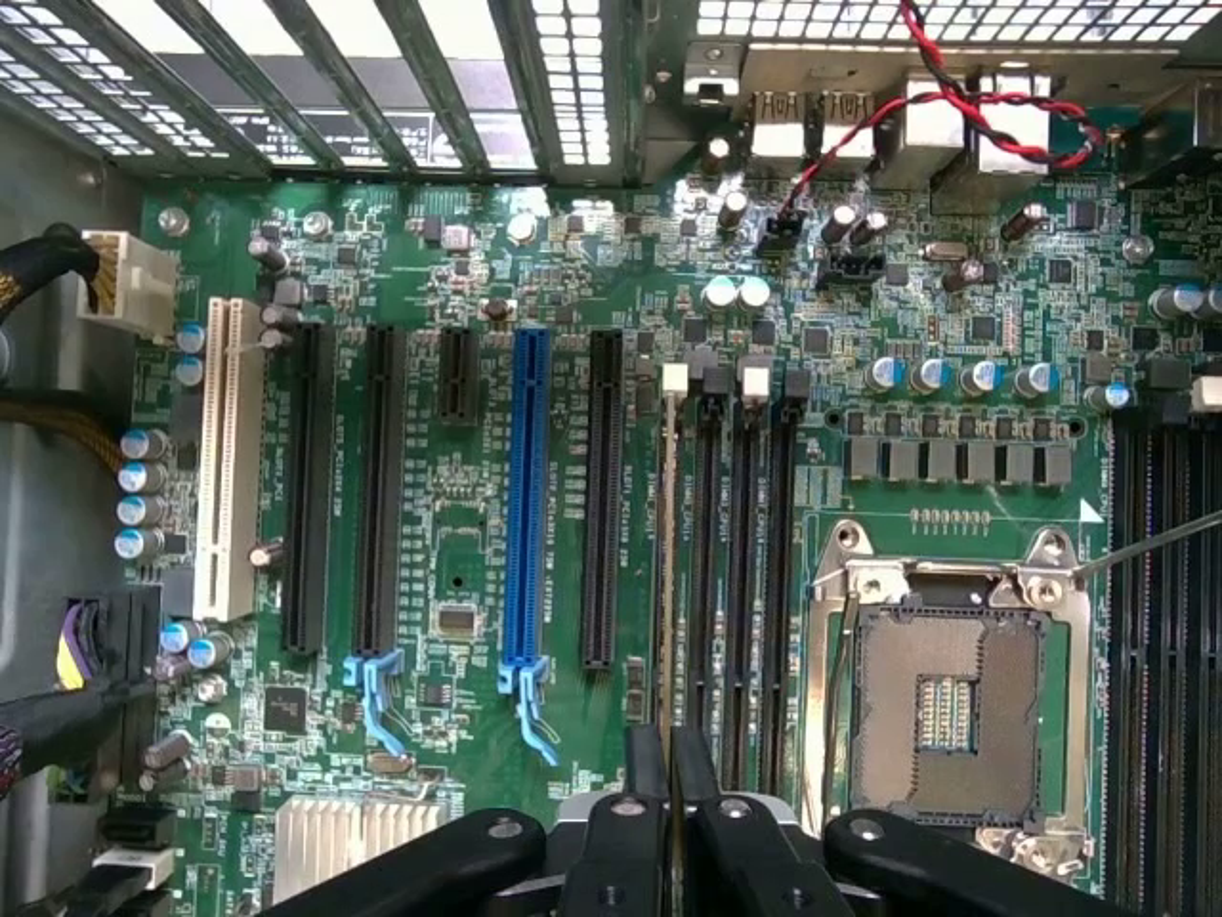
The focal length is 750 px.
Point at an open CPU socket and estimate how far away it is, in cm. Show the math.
Location: (946, 709)
Opposite edges: (808, 684), (1085, 692)
Size in pixels = sqrt((1085 - 808)**2 + (692 - 684)**2) = 277 px
True size ~ 7.6 cm
Distance from the camera = focal length * true size / size in pixels = 750 * 7.6 / 277 = 20.6 cm
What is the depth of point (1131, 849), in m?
0.201
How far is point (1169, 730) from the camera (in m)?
0.200
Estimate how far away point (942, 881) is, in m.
0.094
